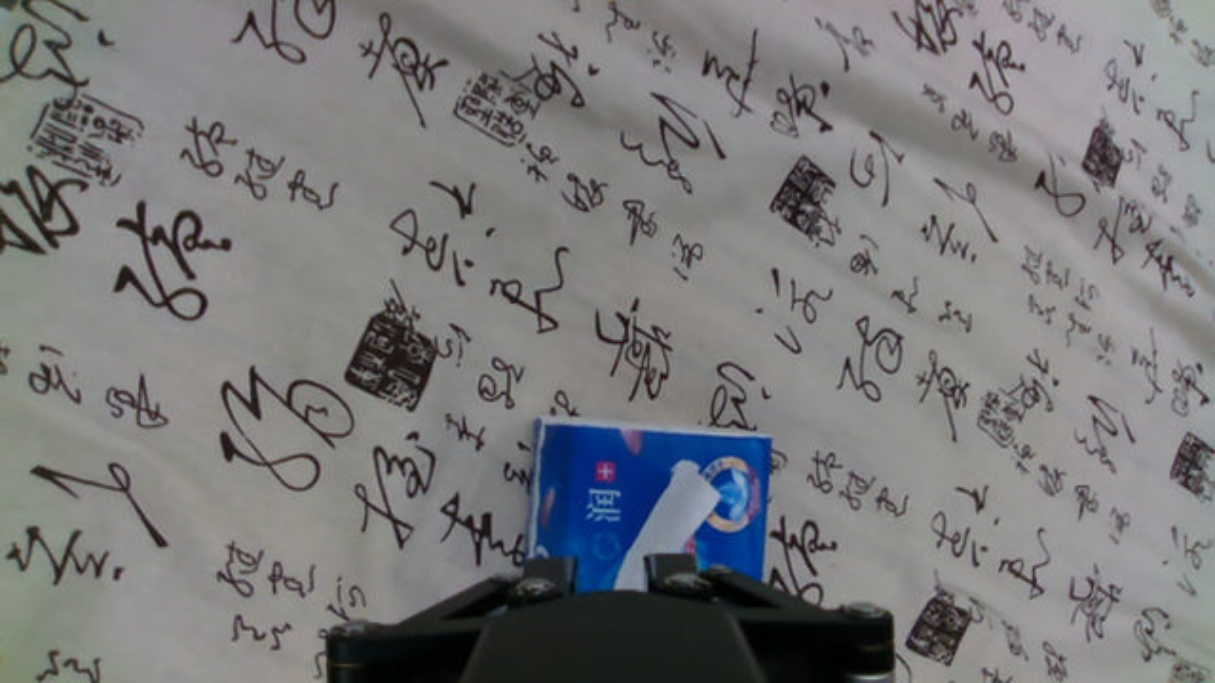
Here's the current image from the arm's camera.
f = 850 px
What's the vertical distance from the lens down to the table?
The lens's height over the table is 353 mm.
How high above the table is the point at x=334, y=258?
Measured up from the table, the point at x=334, y=258 is at 0 mm.
